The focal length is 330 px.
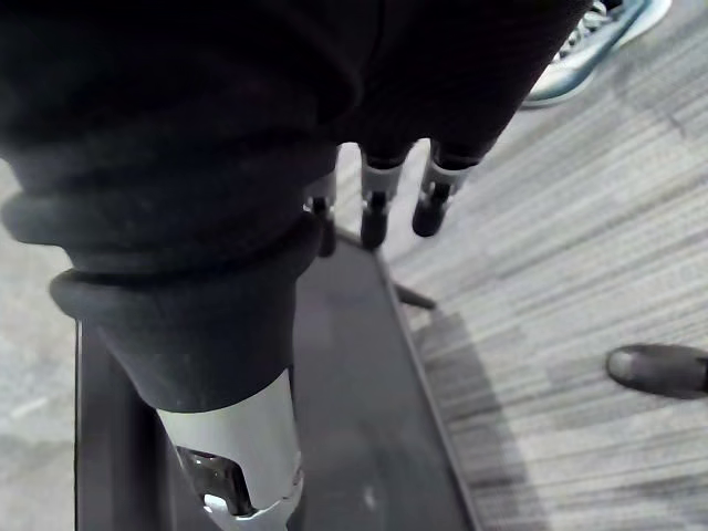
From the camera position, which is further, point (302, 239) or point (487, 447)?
point (487, 447)

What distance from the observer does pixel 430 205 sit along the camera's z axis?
0.140 meters

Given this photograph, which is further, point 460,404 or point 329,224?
point 460,404

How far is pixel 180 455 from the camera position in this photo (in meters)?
0.080

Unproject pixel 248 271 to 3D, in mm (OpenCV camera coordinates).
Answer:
(-16, -1, 55)

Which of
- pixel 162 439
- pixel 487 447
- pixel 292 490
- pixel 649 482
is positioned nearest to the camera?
pixel 292 490

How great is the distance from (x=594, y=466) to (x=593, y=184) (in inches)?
17.73

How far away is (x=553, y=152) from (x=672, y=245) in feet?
0.791

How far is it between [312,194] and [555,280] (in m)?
0.592

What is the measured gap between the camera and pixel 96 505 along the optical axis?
0.182 m

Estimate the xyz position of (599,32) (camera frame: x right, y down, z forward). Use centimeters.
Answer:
(44.0, -43.1, 57.9)

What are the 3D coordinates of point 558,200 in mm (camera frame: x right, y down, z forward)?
(373, -138, 596)

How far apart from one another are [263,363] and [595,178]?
683 mm

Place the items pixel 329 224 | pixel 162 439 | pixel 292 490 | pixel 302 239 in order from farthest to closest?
pixel 162 439
pixel 329 224
pixel 292 490
pixel 302 239

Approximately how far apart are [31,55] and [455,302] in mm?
713

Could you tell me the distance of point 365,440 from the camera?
1.130 ft

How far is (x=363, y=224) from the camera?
155mm

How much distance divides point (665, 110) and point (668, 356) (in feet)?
1.234

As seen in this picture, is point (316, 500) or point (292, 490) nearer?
point (292, 490)

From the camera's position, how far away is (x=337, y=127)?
71mm

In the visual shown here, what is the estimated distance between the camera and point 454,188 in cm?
13.1

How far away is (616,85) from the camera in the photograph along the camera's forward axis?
559mm

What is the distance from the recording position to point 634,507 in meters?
0.474
